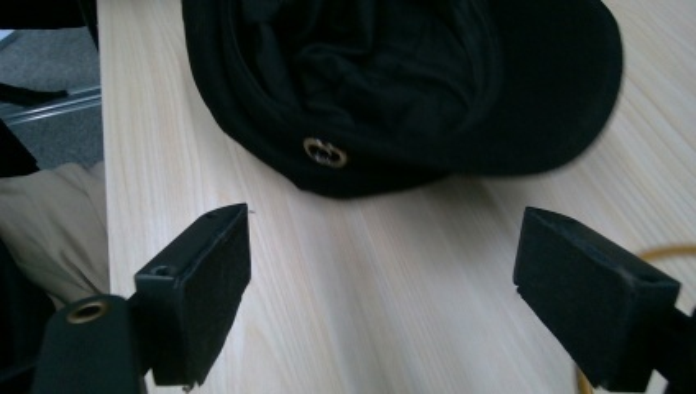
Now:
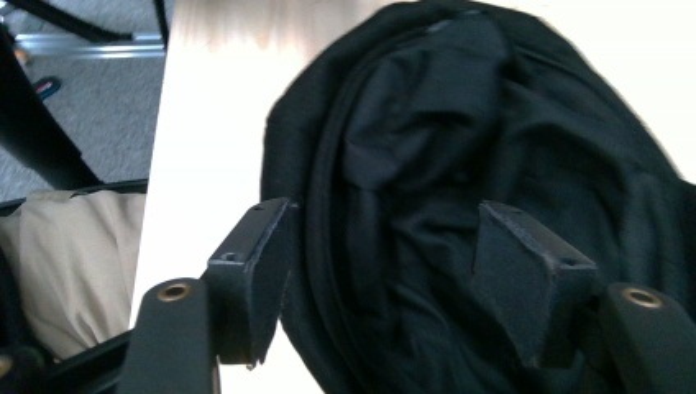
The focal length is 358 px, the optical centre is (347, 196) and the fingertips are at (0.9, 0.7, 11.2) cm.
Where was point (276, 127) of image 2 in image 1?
[187, 2]
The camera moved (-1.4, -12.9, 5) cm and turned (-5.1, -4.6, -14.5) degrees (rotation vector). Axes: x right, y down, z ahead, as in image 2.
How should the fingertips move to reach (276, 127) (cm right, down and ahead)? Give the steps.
In image 1: (187, 2)
Lens distortion: small
Without the rotation = (187, 2) rotated by (5.1, 4.6, 14.5) degrees = (270, -67)
Disparity in y = -67 - 127 = -194 px
Pixels from centre = -67 - 196 = -263 px
Depth = (focal length · move down - pixels from centre · move ahead) / disparity = (358 · (-12.9) - (-263) · 5) / (-194) = (-4618.2 - (-1315)) / (-194) = -3303.2 / (-194) = 17.0 cm
Right of the camera = (x - centre x) · depth / focal length = (276 - 347) · 17.0 / 358 = -3.4 cm
Down from the camera = (y - centre y) · depth / focal length = (127 - 196) · 17.0 / 358 = -3.3 cm
From the fingertips = (right, down, depth) - fingertips = (-3.4, -3.3, 17.0) - (0.9, 0.7, 11.2) = (-4.3, -4.0, 5.8) cm
Would the fingertips close on that exact spot? no
